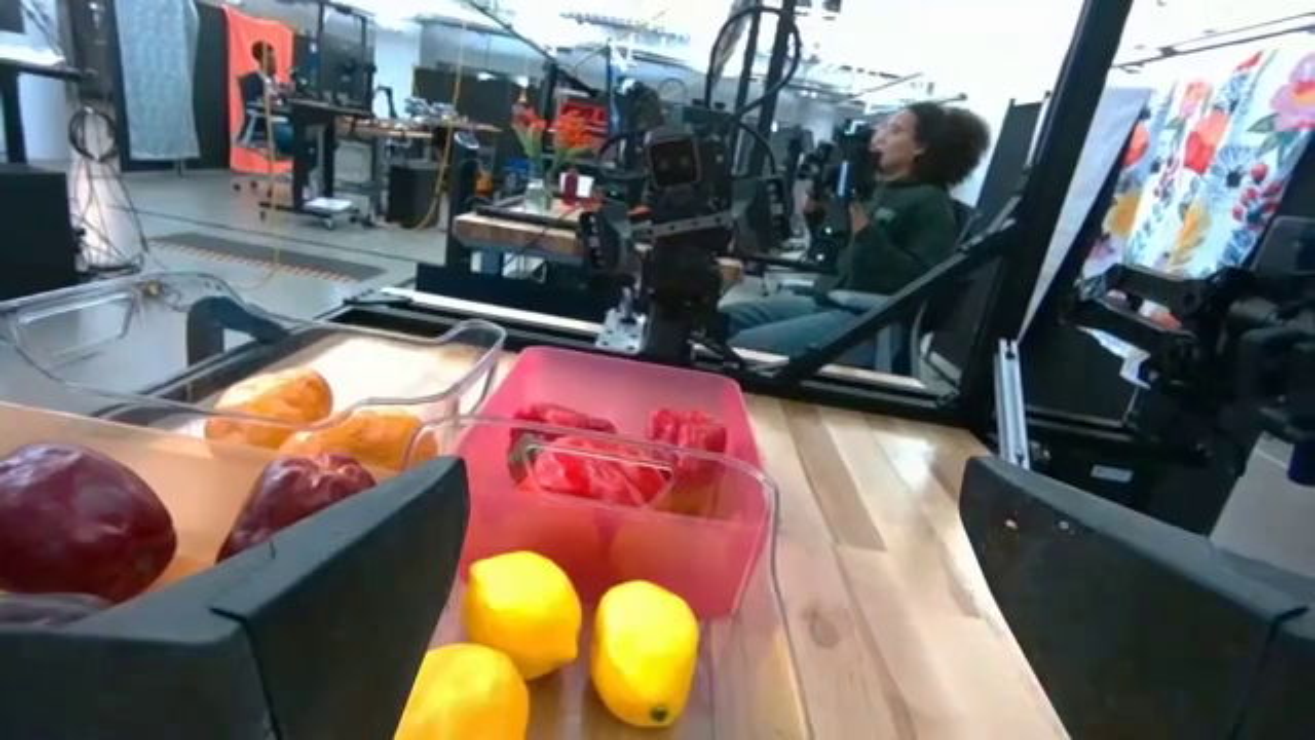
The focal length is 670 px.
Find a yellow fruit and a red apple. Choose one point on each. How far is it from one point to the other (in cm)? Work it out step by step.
Yellow fruit: at (522, 603), depth ≈ 29.3 cm
Red apple: at (303, 484), depth ≈ 28.7 cm
Gap across the image ≈ 10.8 cm
Depth gap = 29.3 − 28.7 = 0.6 cm
Distance = √(gap across the image² + depth gap²) = √(10.8² + 0.6²) = 10.8 cm
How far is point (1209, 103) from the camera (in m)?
2.498
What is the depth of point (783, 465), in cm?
59.2
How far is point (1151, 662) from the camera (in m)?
0.071
